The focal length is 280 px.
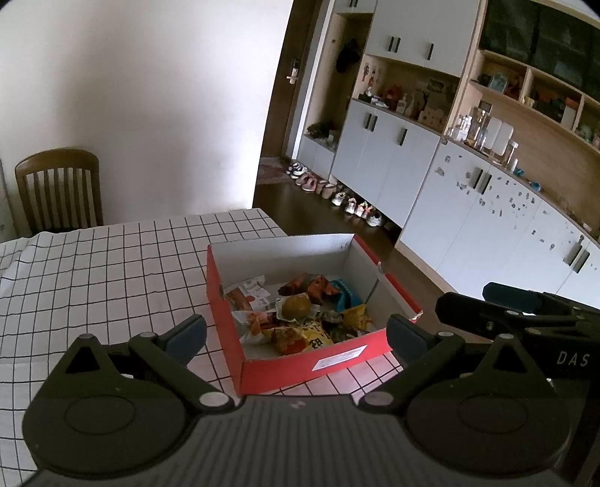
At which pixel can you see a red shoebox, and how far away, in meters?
[300,365], 0.327 meters

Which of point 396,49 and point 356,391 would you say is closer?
point 356,391

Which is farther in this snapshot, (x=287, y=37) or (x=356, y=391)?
(x=287, y=37)

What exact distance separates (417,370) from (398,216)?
87.56 inches

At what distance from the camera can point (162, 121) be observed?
0.997 m

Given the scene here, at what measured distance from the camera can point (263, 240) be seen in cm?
45.9

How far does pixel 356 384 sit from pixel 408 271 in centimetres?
178.1

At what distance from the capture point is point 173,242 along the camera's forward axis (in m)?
0.562

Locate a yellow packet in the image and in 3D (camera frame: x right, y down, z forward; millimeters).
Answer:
(319,337), at (31, 122, 376)

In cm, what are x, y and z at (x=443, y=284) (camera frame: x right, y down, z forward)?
(107.8, 25.6, 185.9)

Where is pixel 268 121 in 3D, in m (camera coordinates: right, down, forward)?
(-0.322, -1.425, 2.897)

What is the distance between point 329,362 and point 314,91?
3.015 m

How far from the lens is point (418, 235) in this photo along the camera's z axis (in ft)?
6.531

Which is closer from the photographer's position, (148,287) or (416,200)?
(148,287)

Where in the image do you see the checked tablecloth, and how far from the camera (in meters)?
(105, 270), 0.451 meters

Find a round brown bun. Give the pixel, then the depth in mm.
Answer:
[296, 306], 407 mm

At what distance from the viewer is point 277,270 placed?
1.684ft

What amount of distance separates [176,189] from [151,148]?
24.8 cm

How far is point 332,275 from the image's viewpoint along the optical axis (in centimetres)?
58.1

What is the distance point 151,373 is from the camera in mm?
73

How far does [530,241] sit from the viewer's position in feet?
4.122
